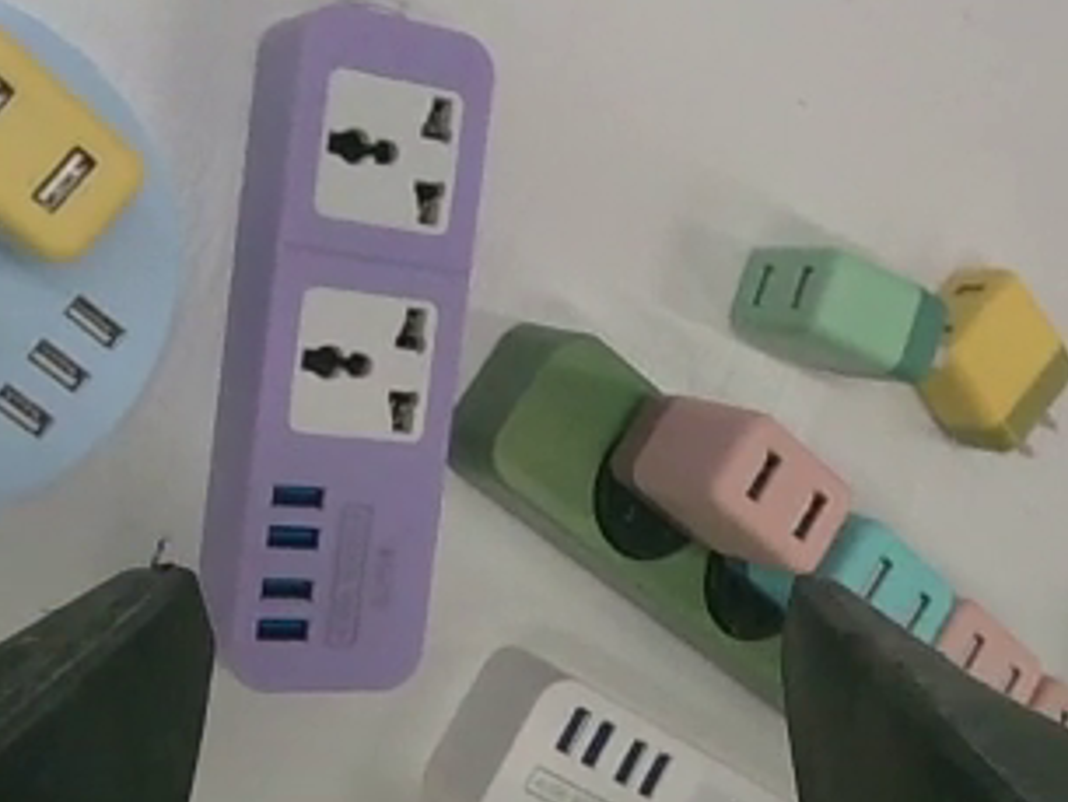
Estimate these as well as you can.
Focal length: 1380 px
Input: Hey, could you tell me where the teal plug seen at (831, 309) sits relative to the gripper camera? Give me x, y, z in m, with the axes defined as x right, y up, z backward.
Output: 0.081, 0.036, -0.370
